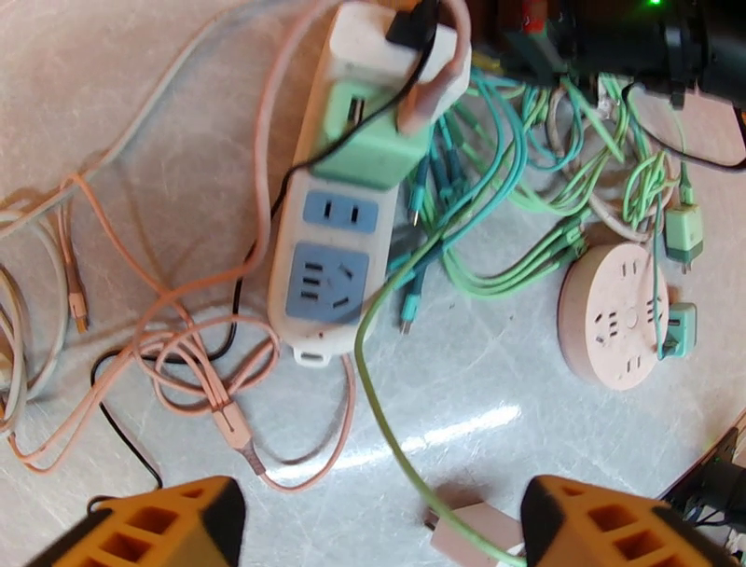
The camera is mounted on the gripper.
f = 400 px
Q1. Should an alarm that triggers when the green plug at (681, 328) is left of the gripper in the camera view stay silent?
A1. Yes.

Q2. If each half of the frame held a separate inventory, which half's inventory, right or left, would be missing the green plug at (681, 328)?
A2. Left.

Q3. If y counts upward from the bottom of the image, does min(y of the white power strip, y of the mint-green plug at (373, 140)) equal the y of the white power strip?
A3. Yes.

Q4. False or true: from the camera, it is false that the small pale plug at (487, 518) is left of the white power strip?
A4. True.

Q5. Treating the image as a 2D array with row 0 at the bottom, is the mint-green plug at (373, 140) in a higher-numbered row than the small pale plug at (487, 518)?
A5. Yes.

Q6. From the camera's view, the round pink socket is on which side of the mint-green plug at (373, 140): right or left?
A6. Right.

